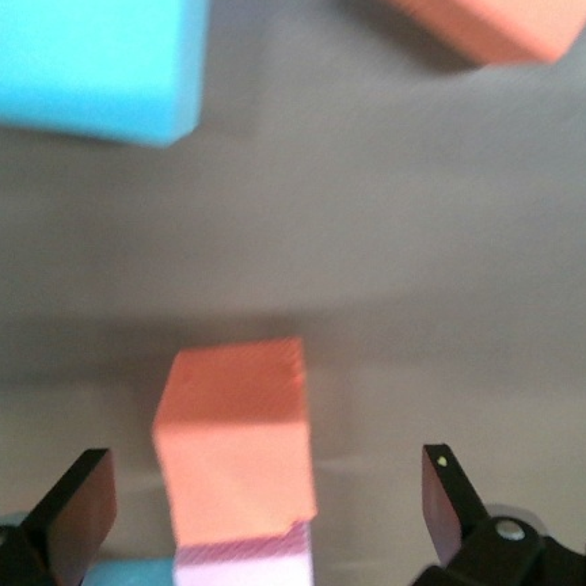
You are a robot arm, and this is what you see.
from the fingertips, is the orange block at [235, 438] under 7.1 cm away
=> yes
